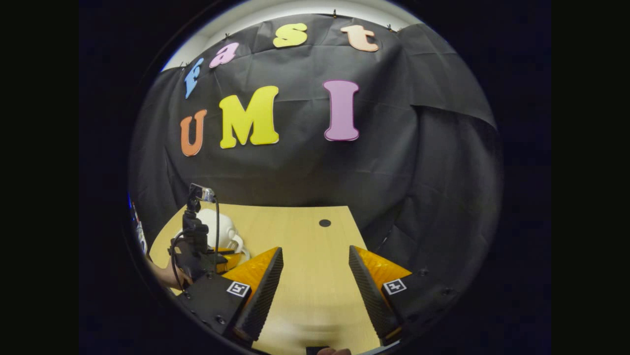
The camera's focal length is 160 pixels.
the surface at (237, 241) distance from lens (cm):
45.2
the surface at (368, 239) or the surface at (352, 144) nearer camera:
surface at (352, 144)
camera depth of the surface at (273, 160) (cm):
77.2
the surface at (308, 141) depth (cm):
74.5
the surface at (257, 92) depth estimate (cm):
63.8
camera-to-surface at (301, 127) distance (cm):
71.8
